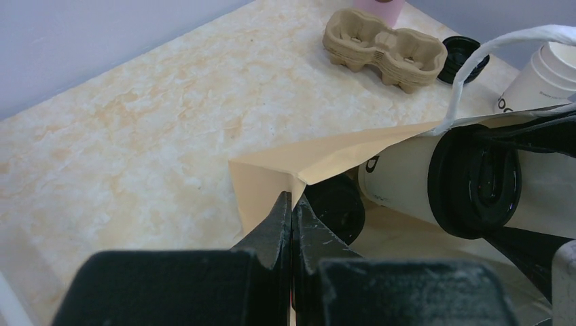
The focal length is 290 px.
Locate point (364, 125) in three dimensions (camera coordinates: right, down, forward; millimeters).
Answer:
(125, -66, 513)

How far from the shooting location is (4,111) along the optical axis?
470mm

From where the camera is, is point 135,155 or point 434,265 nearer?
point 434,265

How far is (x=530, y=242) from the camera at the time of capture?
185 mm

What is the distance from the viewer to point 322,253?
0.076 meters

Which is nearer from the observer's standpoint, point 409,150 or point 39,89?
point 409,150

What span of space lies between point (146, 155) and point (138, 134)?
0.044m

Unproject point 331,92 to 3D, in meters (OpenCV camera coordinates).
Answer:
(0.073, -0.132, 0.547)

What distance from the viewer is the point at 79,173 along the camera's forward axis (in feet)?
1.422

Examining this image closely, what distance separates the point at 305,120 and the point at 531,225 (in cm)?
35.2

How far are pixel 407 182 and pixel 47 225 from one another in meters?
0.459

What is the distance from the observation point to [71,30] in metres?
0.460

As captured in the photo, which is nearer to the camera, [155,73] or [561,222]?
[561,222]

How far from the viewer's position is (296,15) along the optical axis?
65.0 cm

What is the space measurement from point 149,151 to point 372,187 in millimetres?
351

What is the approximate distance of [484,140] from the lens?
196 millimetres

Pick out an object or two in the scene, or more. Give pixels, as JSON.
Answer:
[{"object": "tan paper bag", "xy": [327, 153]}]

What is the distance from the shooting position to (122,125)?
0.480 m
